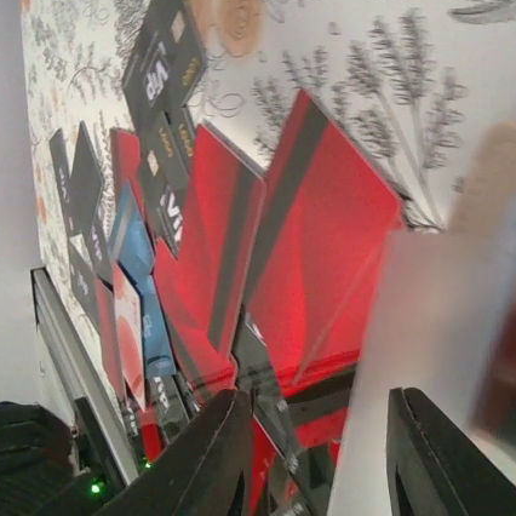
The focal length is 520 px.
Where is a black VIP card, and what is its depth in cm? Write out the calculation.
Location: (58, 152)
Edges: (54, 132), (73, 234)
Size in pixels = sqrt((73 - 54)**2 + (234 - 132)**2) = 104 px
Real size ~ 8.5 cm
Distance from the camera = focal length * real size / size in pixels = 520 * 8.5 / 104 = 42.5 cm
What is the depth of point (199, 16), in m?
0.201
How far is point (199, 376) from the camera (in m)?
0.248
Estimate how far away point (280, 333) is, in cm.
18.3
